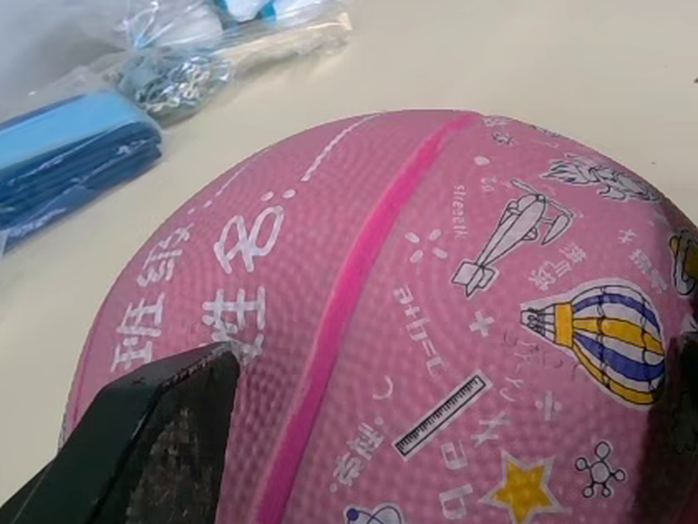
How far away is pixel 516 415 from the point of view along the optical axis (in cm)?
9.1

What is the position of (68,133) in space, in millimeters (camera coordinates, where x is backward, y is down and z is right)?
(-495, -92, -200)

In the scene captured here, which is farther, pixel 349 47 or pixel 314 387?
pixel 349 47

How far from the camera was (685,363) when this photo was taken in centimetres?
9.6

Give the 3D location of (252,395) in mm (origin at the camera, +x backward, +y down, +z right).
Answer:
(-104, 21, -15)

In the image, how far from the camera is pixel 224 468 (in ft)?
0.333

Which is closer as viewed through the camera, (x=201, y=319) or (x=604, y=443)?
(x=604, y=443)

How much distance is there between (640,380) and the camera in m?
0.094

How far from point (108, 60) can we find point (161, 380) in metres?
0.588

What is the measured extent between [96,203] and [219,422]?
458mm

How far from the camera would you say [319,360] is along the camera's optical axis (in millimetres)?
101

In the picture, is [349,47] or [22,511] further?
[349,47]

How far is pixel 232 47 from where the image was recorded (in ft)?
1.880

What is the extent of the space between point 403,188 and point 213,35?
52.5 centimetres

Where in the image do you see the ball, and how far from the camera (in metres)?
(418,378), 0.095 metres

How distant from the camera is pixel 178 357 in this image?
0.091 m

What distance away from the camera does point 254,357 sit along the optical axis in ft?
0.352
